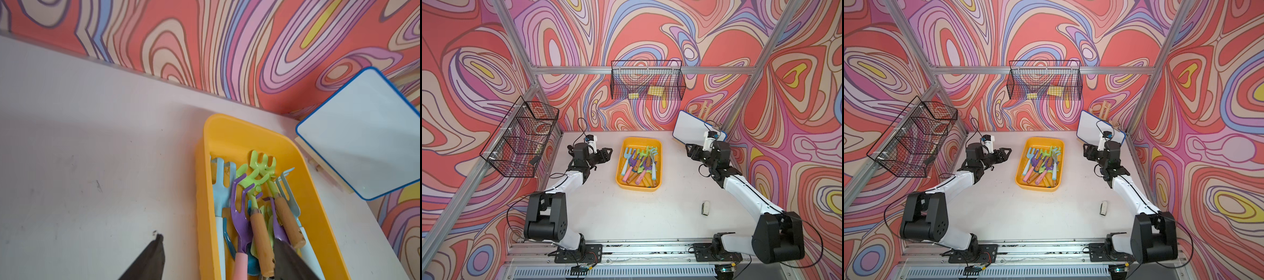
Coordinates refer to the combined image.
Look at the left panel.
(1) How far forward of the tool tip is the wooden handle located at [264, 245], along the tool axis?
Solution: About 112 millimetres
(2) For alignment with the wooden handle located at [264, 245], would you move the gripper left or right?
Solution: Right
